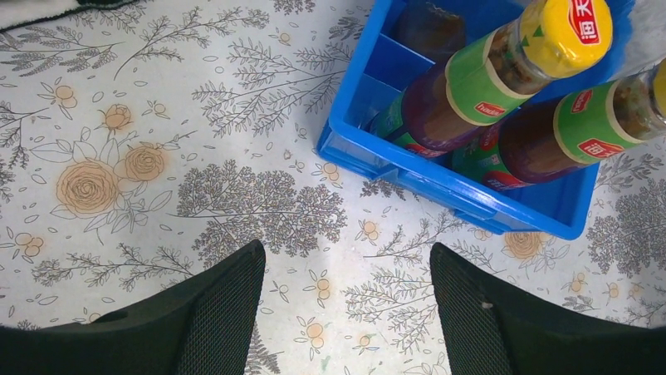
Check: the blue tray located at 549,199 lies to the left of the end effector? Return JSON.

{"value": false}

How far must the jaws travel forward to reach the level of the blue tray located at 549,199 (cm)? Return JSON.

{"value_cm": 9.9}

